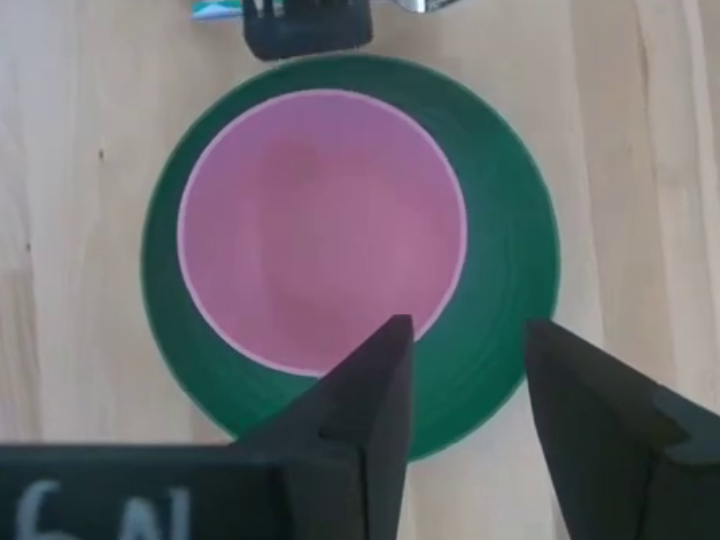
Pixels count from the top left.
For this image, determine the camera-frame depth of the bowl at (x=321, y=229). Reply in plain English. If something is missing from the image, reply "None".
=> The camera sees the bowl at (x=321, y=229) at a depth of 0.344 m.
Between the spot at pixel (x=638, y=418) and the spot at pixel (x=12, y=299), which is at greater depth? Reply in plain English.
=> Of the spot at pixel (x=638, y=418) and the spot at pixel (x=12, y=299), the one sitting further away is the spot at pixel (x=12, y=299).
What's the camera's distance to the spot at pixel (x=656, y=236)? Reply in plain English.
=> Measured from the camera, the spot at pixel (x=656, y=236) is 0.339 m away.
